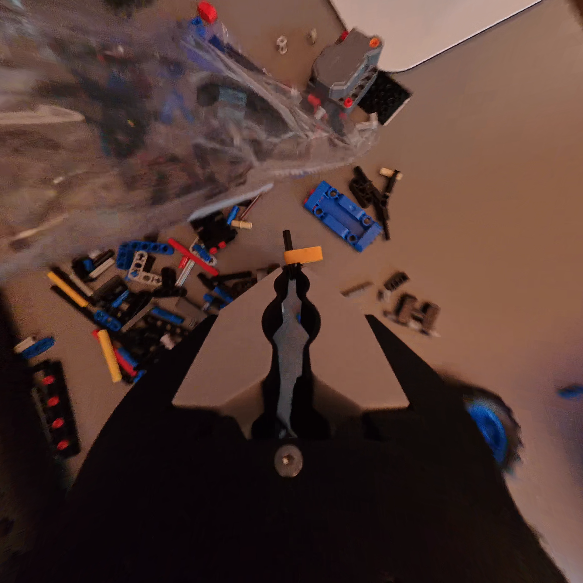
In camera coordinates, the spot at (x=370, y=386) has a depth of 0.069 metres.
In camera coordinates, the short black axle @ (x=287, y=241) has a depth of 0.154 metres.
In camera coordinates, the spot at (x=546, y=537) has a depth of 0.169 metres.
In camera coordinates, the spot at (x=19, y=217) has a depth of 0.126 metres.
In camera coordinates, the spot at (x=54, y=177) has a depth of 0.124 metres.
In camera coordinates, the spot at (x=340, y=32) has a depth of 0.199 metres.
